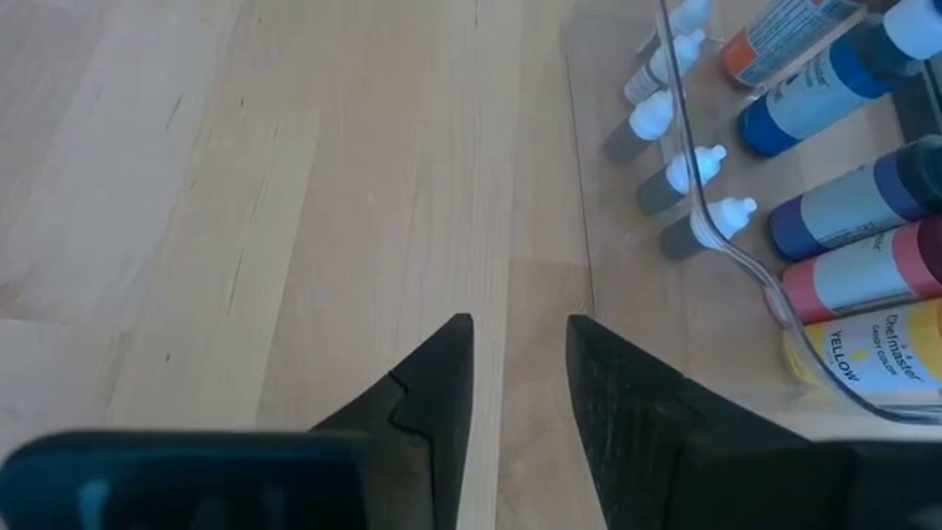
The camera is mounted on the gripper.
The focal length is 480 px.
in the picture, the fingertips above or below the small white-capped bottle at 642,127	Below.
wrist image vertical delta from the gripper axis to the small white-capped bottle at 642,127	1.5 inches up.
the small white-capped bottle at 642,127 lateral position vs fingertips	2.8 inches right.
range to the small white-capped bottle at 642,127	8.8 inches.
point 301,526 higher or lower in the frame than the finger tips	Lower.
